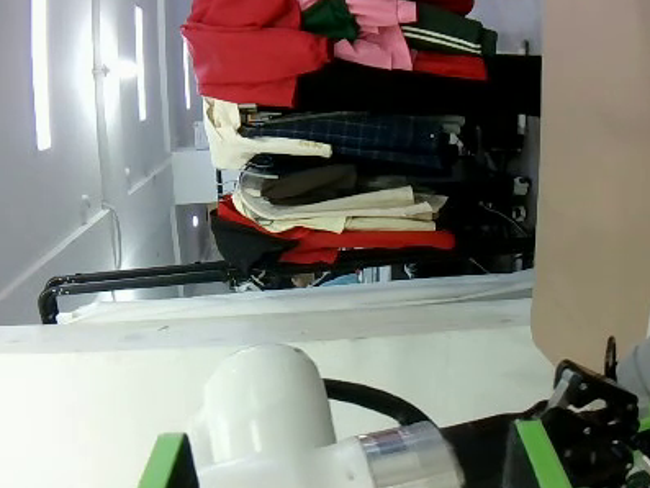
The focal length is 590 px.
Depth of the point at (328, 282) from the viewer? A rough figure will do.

~8 feet

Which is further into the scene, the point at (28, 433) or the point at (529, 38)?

the point at (529, 38)

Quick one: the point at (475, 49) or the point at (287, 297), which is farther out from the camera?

the point at (287, 297)

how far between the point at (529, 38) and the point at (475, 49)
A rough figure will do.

~4 feet

